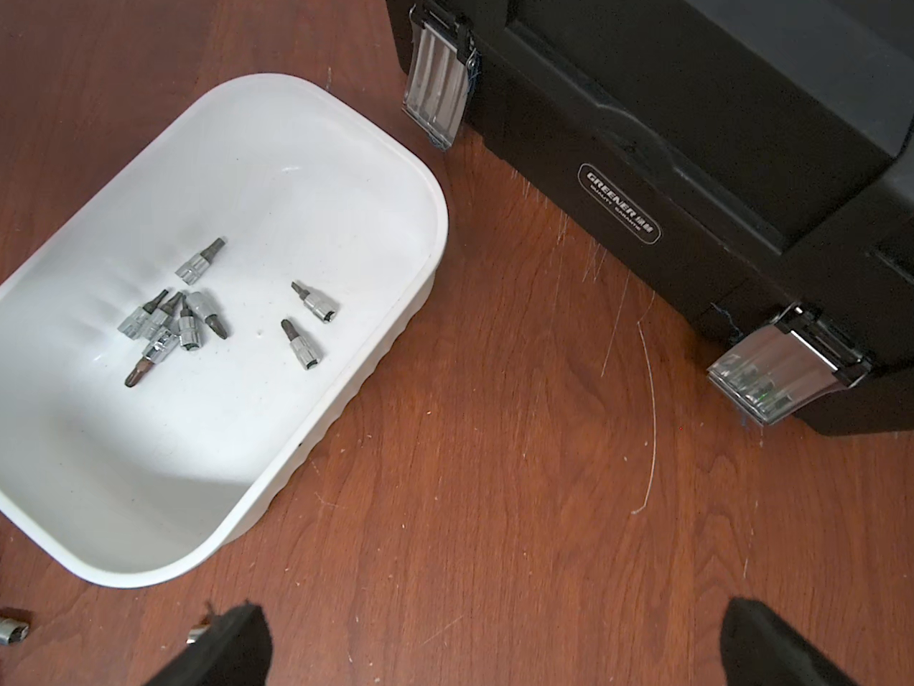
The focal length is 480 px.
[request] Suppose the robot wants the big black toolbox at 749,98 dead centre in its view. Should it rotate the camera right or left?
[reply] Right
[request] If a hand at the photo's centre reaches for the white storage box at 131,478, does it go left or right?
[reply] Left
